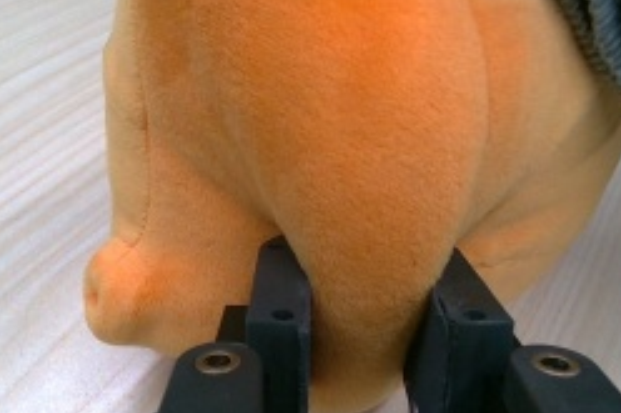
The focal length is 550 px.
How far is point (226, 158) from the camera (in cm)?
8.5
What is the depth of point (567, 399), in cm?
6.4
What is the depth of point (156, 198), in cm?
9.5
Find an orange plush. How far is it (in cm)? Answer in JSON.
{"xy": [361, 106], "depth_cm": 7.2}
